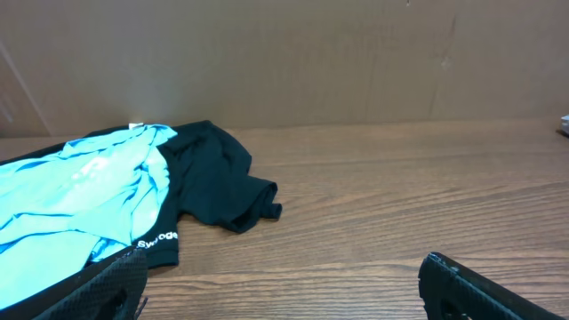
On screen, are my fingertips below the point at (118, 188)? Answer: yes
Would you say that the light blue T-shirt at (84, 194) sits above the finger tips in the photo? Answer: yes
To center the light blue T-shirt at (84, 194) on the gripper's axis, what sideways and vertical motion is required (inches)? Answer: left 10 in / down 5 in
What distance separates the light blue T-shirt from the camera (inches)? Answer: 14 in
